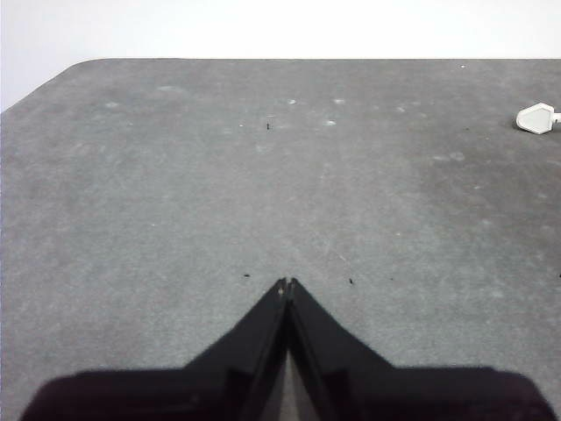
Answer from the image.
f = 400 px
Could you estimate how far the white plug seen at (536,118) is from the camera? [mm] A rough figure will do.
It's 448 millimetres away.
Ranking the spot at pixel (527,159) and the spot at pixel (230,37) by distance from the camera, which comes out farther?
The spot at pixel (230,37) is further away.
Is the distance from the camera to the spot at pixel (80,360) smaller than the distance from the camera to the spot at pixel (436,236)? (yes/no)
yes
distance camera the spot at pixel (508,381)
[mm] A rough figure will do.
Approximately 55 millimetres.
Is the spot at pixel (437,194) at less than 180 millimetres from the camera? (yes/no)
no
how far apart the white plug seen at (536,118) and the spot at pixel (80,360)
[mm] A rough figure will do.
Best guess: 492 millimetres.
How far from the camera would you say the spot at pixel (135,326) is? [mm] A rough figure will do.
It's 242 millimetres away.
